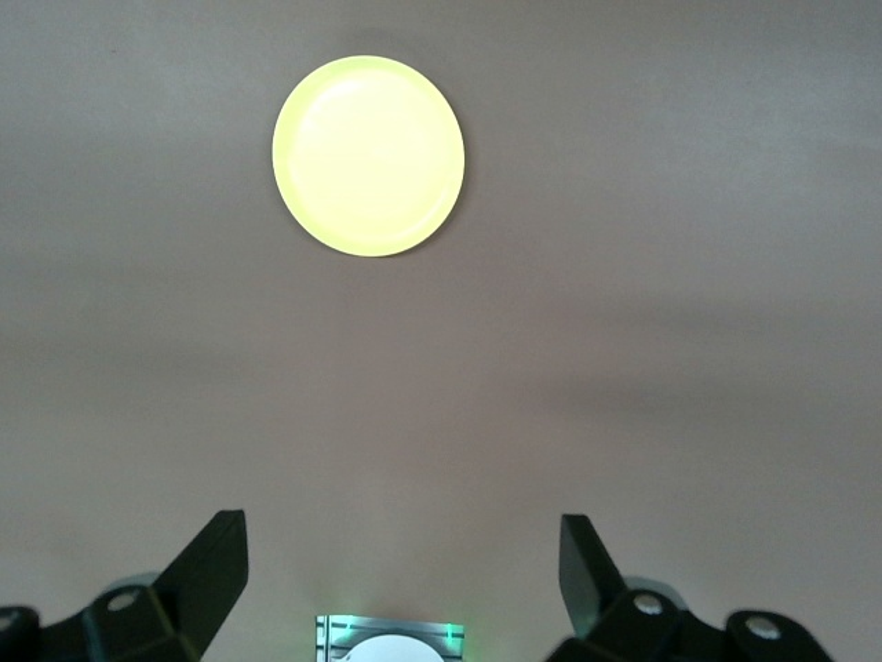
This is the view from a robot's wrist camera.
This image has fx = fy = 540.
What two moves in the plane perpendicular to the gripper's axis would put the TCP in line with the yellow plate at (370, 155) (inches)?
2.3 inches to the left, 7.6 inches up
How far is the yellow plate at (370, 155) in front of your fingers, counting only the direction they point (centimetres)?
38.7 centimetres
